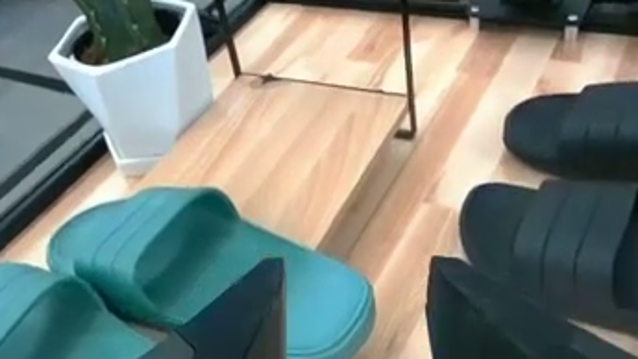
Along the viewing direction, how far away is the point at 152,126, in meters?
0.576 m.
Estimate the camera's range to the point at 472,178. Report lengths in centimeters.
53.4 cm.
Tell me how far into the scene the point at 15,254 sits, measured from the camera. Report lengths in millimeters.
570 mm.
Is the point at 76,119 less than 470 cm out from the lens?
Yes.
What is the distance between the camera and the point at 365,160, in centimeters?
51.5 cm.
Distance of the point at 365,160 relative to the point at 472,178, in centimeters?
10.0 cm.
